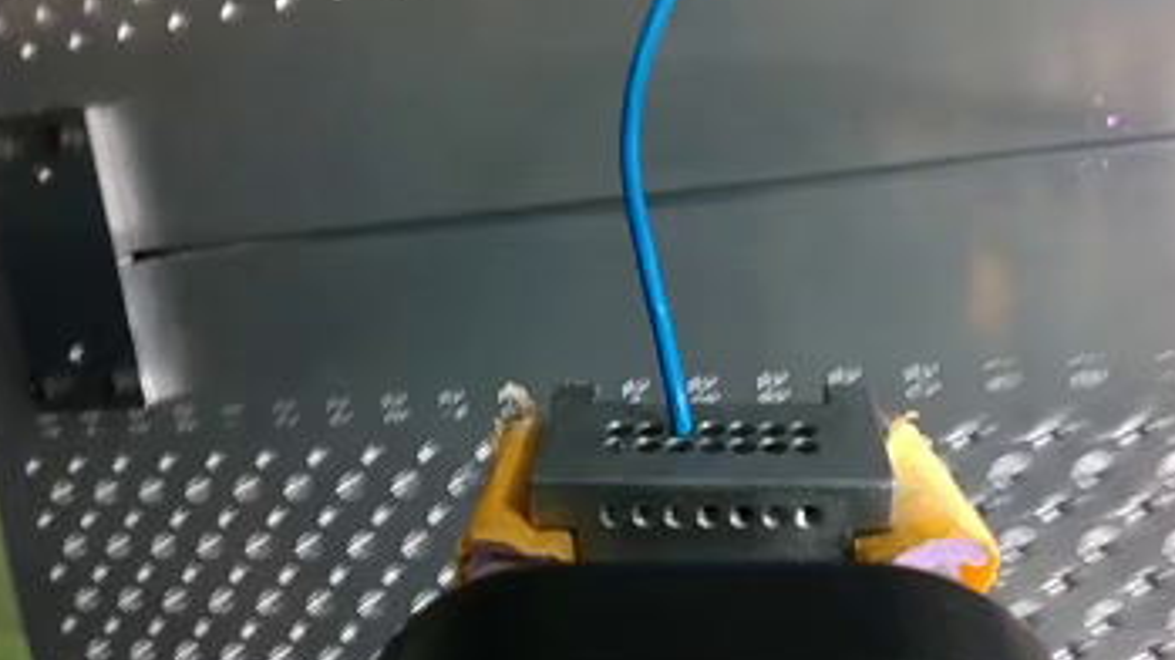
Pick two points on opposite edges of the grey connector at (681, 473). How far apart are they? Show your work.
True size ≈ 4.0 cm
Opposite edges: (533, 473), (890, 473)
Size in the image = 890 − 533 = 357 px
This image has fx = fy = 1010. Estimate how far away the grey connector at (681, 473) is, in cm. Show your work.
Depth = focal length × true size / size in the image = 1010 × 4.0 / 357 = 11.3 cm
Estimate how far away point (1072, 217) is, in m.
0.245
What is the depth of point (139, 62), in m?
0.315
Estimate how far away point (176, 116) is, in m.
0.314
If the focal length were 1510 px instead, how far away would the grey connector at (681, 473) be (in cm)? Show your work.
Depth = focal length × true size / size in the image = 1510 × 4.0 / 357 = 16.9 cm
